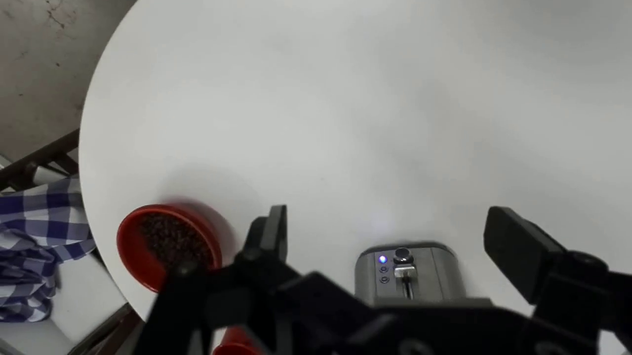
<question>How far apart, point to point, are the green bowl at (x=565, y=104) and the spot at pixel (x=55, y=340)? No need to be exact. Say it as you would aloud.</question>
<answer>Not in view</answer>
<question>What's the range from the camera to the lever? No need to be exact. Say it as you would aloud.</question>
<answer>Nineteen inches</answer>
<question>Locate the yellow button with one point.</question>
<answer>Not visible</answer>
